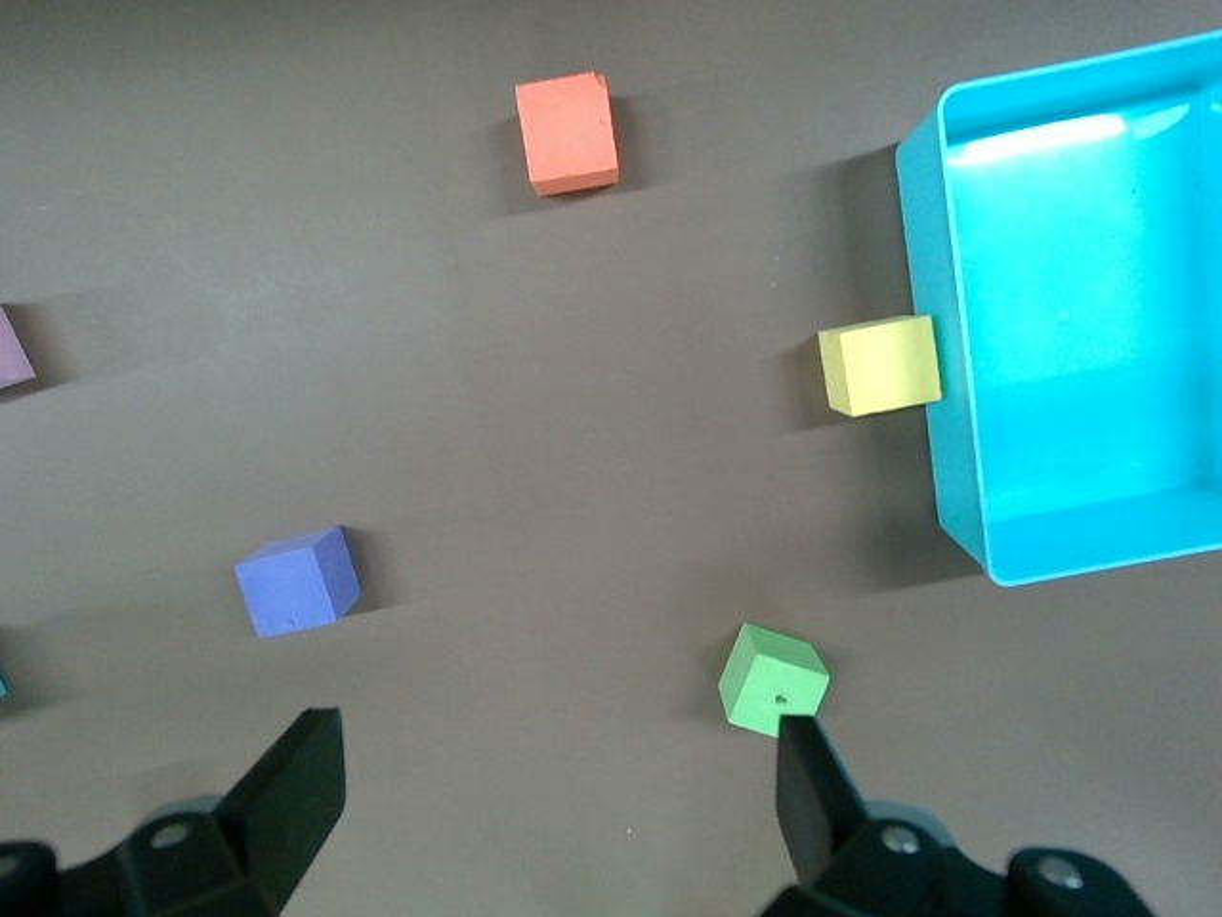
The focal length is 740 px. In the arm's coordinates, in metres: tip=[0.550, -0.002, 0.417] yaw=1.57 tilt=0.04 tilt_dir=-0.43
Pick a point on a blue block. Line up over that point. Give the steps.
Blue block: pixel (298, 583)
Going straight down, the gripper lands at: (606, 453)
Offset right in the image ≈ -0.225 m
Offset up in the image ≈ -0.086 m
Image right, in the arm's axes = (cos(yaw), sin(yaw)) = (cos(1.57), sin(1.57)) = (0.001, 1.000)
Image up, in the arm's axes = (-sin(yaw), cos(yaw)) = (-1.000, 0.001)
Move = offset right · image right + offset up · image up = -0.225 · (0.001, 1.000) + (-0.086) · (-1.000, 0.001) = (0.086, -0.225) m
New position = tip + move = (0.550, -0.002) + (0.086, -0.225) = (0.636, -0.227) m
Length of the move = √(0.086² + (-0.225)²) = 0.241 m
Lined up before the move (within 0.02 m)? 0.241 ≥ 0.02, so no
